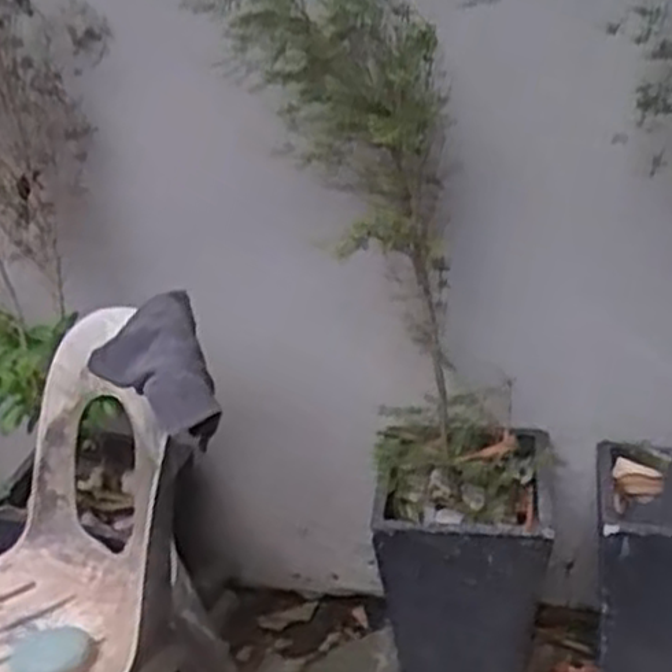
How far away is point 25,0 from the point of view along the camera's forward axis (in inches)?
67.87

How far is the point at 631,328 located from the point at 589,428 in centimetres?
21.7

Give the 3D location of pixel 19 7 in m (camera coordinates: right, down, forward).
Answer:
(-0.544, -0.566, 1.735)

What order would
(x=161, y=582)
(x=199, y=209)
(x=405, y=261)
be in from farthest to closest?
(x=199, y=209), (x=405, y=261), (x=161, y=582)

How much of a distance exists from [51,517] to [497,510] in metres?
0.77

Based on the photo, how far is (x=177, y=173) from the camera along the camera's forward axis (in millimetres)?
1760

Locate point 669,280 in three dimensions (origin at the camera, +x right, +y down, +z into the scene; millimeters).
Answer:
(551, -92, 1604)

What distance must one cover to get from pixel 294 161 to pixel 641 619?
36.91 inches

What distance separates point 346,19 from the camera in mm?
1395

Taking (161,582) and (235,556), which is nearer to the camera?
(161,582)

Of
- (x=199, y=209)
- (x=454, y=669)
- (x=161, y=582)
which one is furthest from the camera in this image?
(x=454, y=669)

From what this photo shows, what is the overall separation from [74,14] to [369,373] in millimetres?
800

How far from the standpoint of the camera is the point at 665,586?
156.2cm

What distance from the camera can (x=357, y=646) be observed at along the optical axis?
2.02m

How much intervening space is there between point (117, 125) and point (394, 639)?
3.815ft

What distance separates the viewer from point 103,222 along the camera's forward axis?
192.6 centimetres

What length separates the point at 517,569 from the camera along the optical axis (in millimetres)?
1539

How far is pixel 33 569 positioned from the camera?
5.422 feet

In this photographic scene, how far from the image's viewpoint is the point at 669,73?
4.524 ft

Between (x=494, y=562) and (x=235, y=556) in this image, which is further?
(x=235, y=556)

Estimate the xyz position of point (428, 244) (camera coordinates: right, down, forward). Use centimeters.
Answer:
(14.2, -14.0, 151.0)

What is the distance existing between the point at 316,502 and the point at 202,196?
622 mm

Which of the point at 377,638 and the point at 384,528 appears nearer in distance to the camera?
the point at 384,528
